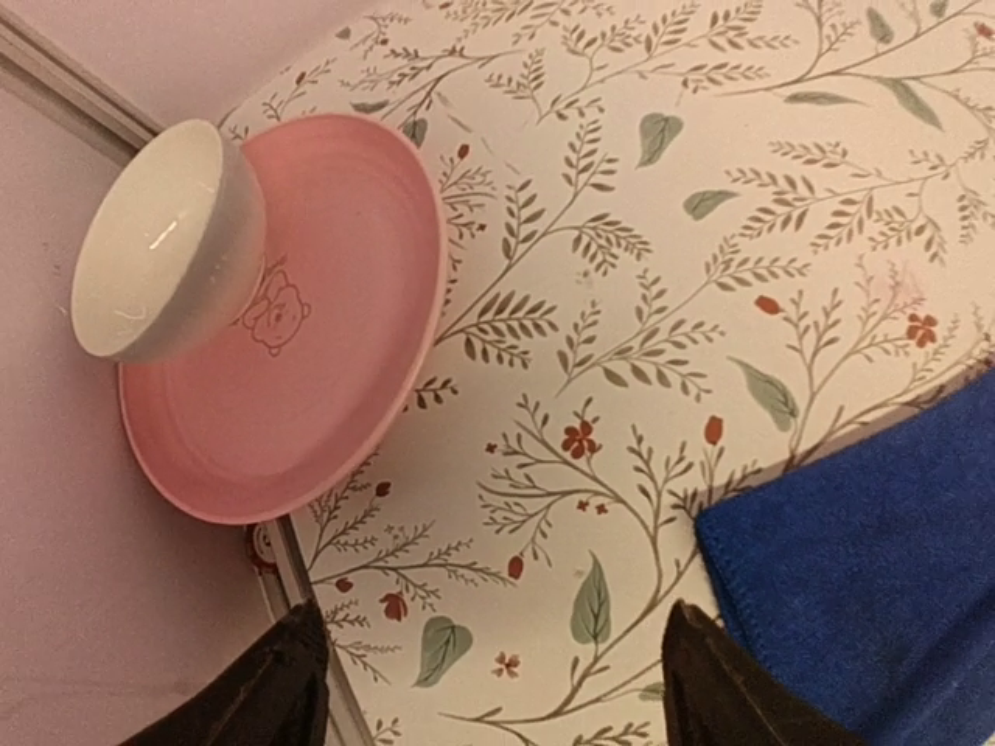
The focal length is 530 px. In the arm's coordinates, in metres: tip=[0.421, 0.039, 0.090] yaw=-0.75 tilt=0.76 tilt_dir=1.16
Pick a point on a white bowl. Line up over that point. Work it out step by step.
White bowl: pixel (140, 241)
Spot straight below the gripper: (572, 576)
Offset right in the image ≈ -0.208 m
Offset up in the image ≈ 0.149 m
Image right, in the arm's axes = (cos(yaw), sin(yaw)) = (cos(-0.75), sin(-0.75)) = (0.732, -0.682)
Image up, in the arm's axes = (-sin(yaw), cos(yaw)) = (0.682, 0.732)
Move = offset right · image right + offset up · image up = -0.208 · (0.732, -0.682) + 0.149 · (0.682, 0.732) = (-0.051, 0.251) m
Target = tip + move = (0.421, 0.039) + (-0.051, 0.251) = (0.370, 0.290) m
Distance to move = √((-0.051)² + 0.251²) = 0.256 m
Lined up already (within 0.02 m)? 0.256 ≥ 0.02, so no
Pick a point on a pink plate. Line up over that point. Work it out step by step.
Pink plate: pixel (243, 426)
Spot straight below the gripper: (572, 576)
Offset right in the image ≈ -0.151 m
Offset up in the image ≈ 0.058 m
Image right, in the arm's axes = (cos(yaw), sin(yaw)) = (cos(-0.75), sin(-0.75)) = (0.732, -0.682)
Image up, in the arm's axes = (-sin(yaw), cos(yaw)) = (0.682, 0.732)
Move = offset right · image right + offset up · image up = -0.151 · (0.732, -0.682) + 0.058 · (0.682, 0.732) = (-0.071, 0.145) m
Target = tip + move = (0.421, 0.039) + (-0.071, 0.145) = (0.350, 0.184) m
Distance to move = √((-0.071)² + 0.145²) = 0.161 m
Lined up already (within 0.02 m)? 0.161 ≥ 0.02, so no
